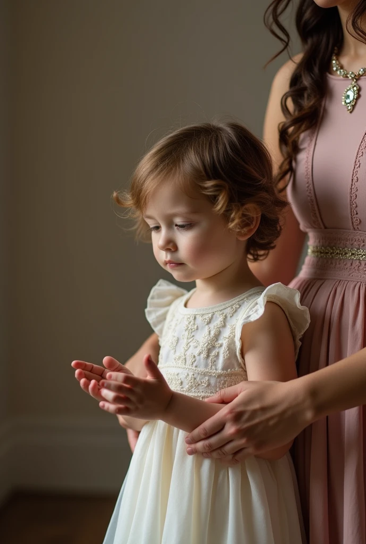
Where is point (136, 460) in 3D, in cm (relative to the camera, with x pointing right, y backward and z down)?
(-9, -114, 38)

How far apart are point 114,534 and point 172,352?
1.36ft

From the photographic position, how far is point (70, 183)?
2135 millimetres

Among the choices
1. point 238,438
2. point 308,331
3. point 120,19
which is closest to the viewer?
point 238,438

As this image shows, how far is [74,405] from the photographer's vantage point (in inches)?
89.5

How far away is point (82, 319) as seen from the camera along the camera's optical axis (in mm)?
2213

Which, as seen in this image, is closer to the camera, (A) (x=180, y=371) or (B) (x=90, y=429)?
(A) (x=180, y=371)

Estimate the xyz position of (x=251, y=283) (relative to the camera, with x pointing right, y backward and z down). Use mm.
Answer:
(142, -1176, 25)

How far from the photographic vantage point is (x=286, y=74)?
141 centimetres

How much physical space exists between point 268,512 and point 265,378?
0.24m

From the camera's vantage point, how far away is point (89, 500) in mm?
2228

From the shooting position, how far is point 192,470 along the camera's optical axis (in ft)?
3.36

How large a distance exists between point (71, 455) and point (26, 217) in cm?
97

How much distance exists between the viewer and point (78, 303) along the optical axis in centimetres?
221

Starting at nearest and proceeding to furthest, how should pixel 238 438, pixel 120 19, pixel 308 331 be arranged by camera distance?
pixel 238 438 < pixel 308 331 < pixel 120 19

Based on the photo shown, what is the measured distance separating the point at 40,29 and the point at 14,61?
151 mm

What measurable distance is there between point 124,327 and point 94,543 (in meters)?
0.76

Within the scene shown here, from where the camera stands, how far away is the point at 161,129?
2.07 m

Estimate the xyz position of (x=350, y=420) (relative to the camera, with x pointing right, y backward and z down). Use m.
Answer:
(0.32, -1.08, 0.28)

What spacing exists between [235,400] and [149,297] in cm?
48

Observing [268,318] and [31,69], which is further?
[31,69]

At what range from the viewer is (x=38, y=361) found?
7.39ft

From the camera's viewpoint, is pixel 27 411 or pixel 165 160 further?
pixel 27 411
